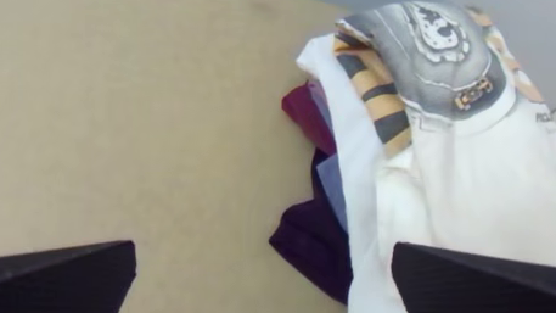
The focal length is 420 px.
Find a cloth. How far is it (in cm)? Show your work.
Pixel: (301, 107)
Endpoints: (292, 90), (322, 151)
Size in pixels = sqrt((322 - 292)^2 + (151 - 90)^2) = 68 px
Actual size: about 6.7 cm
Distance = focal length * actual size / size in pixels = 420 * 6.7 / 68 = 41.4 cm
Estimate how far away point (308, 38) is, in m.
0.476
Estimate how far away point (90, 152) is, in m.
0.360
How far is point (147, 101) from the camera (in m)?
0.396
